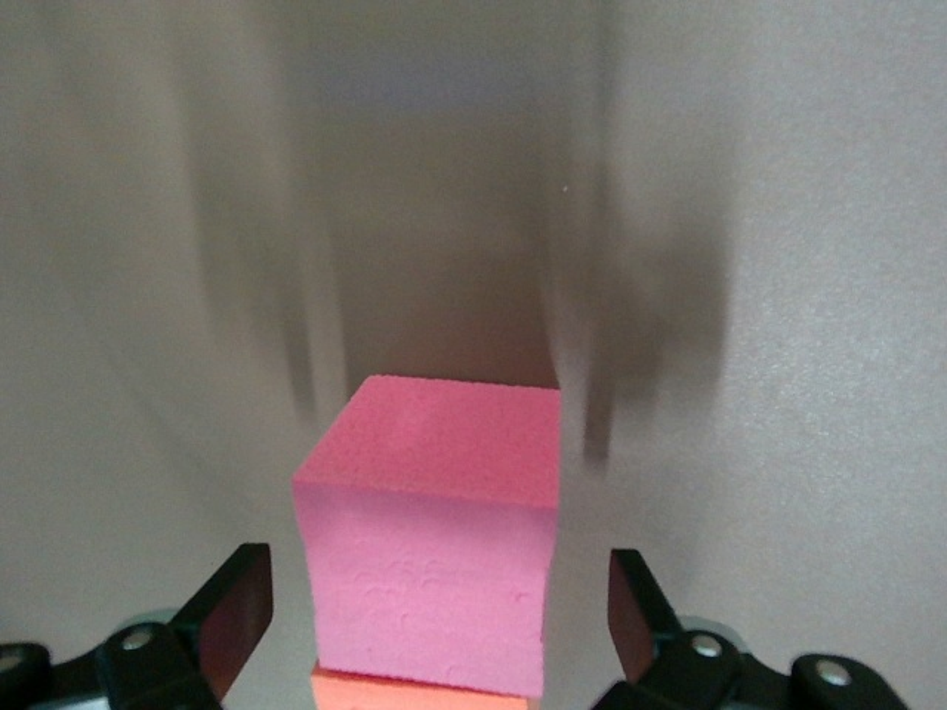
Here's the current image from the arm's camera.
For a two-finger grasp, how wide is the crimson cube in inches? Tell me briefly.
The width of the crimson cube is 2.3 inches.

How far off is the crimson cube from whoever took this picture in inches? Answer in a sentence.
As far as I can tell, the crimson cube is 5.0 inches from the camera.

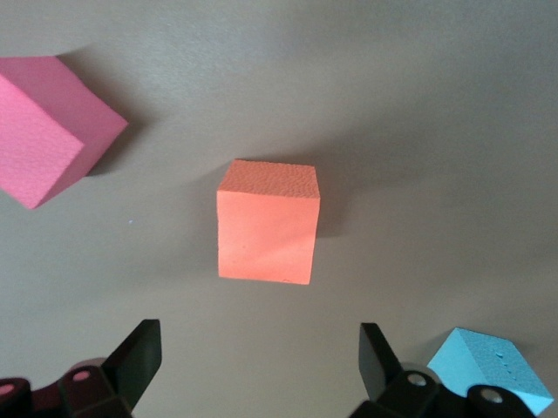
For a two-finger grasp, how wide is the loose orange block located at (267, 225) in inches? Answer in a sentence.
The width of the loose orange block located at (267, 225) is 2.3 inches.

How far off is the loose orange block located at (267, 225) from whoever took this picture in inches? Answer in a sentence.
As far as I can tell, the loose orange block located at (267, 225) is 8.0 inches from the camera.

